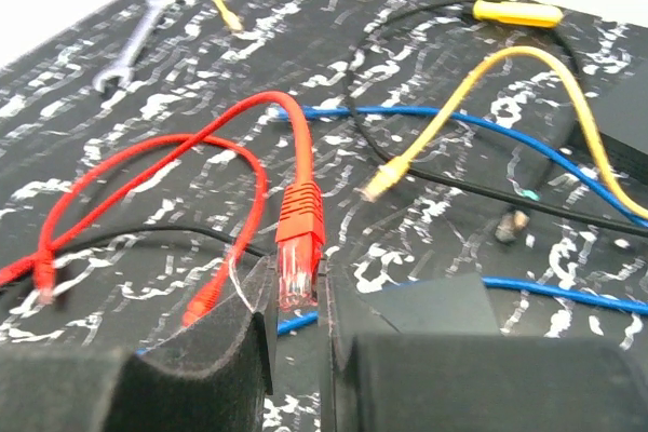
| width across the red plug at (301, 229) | 1.3 centimetres |
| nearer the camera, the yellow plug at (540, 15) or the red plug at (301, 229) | The red plug |
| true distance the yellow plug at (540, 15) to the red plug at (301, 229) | 43.5 centimetres |
